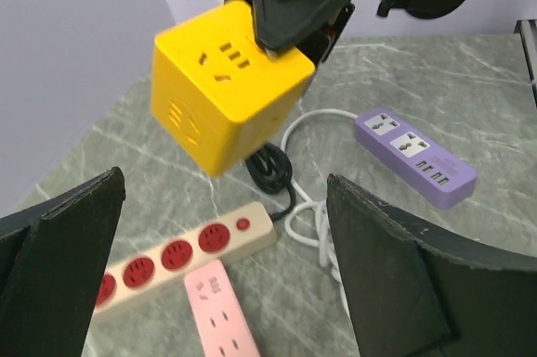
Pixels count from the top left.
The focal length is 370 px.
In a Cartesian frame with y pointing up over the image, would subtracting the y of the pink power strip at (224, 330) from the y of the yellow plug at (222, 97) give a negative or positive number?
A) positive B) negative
A
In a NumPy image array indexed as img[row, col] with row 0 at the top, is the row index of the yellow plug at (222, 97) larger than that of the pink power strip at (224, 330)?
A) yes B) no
B
